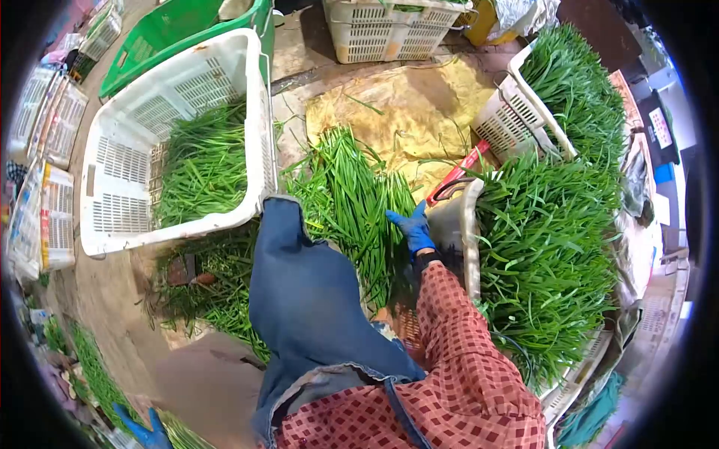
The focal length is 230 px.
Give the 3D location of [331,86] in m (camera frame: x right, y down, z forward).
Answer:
(-0.078, -0.450, 0.738)

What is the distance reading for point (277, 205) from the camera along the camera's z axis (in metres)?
0.368

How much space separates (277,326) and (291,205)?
213mm

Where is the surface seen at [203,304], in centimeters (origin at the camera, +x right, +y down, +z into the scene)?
(-48.1, 30.0, 58.0)

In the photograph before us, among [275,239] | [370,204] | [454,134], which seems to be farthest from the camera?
[454,134]

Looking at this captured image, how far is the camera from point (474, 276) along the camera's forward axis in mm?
351

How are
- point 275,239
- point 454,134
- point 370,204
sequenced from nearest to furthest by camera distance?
point 275,239, point 370,204, point 454,134

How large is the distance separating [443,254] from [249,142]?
0.471 meters

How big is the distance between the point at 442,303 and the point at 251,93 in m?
0.500

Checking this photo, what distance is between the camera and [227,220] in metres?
0.329

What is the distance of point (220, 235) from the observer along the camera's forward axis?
1.915 ft

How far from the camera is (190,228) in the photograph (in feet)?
1.046

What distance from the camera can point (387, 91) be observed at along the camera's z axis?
29.28 inches

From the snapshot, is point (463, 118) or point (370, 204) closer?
point (370, 204)

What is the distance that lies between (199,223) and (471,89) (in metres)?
1.049

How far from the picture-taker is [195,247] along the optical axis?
594 mm

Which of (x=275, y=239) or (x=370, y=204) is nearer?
(x=275, y=239)

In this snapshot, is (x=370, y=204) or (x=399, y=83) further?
(x=399, y=83)

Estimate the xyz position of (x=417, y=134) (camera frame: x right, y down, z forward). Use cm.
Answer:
(21.9, -26.6, 73.8)

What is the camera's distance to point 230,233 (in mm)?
551

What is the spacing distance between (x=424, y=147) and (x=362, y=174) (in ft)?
0.808

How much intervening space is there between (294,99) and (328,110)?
0.160 m

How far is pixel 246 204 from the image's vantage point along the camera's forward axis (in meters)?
0.335
